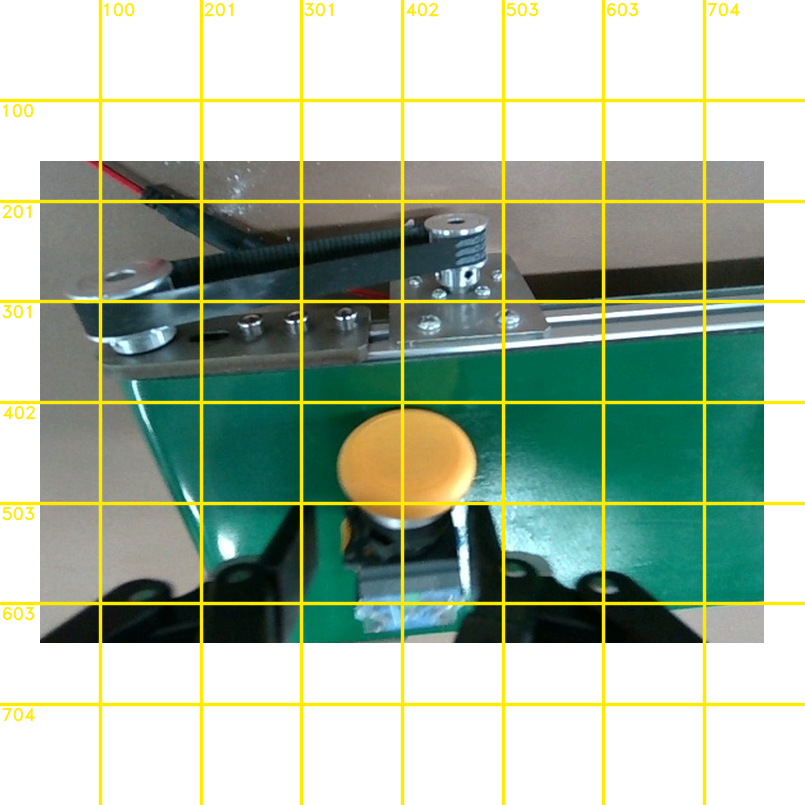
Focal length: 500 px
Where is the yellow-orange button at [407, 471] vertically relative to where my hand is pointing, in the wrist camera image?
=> Estimate: 2.7 cm up.
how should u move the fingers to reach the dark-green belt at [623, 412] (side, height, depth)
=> 7.7 cm right, 3.9 cm up and 0.3 cm forward, gripper frame.
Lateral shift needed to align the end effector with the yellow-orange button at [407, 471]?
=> 0.6 cm right to line up with the yellow-orange button at [407, 471].
